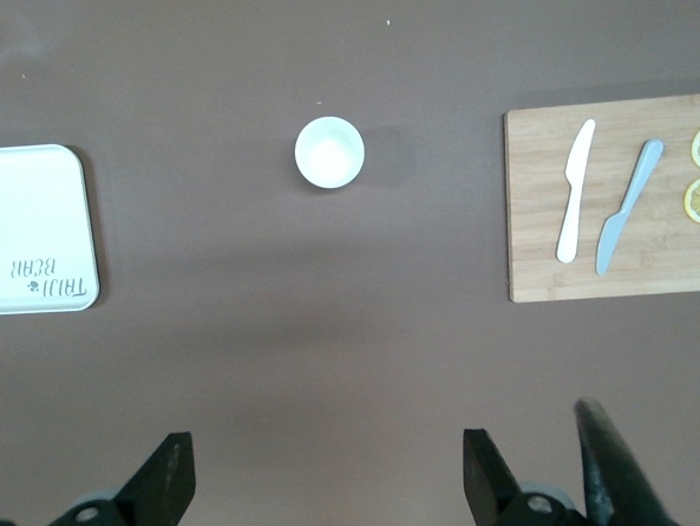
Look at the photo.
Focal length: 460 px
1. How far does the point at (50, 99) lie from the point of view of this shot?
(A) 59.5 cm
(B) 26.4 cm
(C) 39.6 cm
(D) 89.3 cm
A
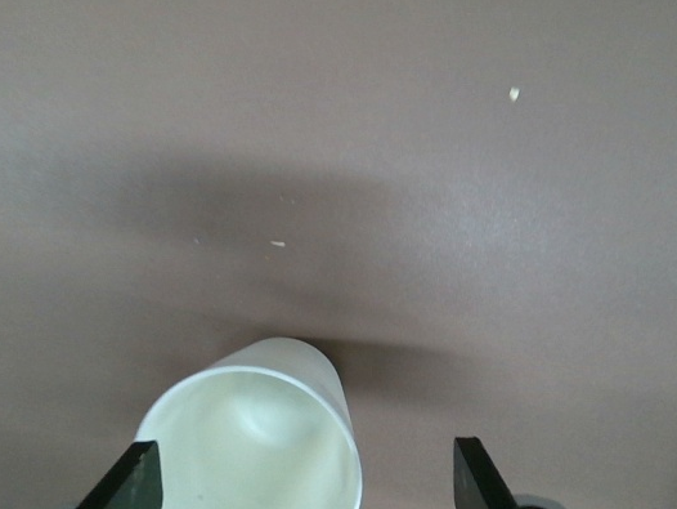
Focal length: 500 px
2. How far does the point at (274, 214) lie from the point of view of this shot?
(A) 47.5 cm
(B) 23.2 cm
B
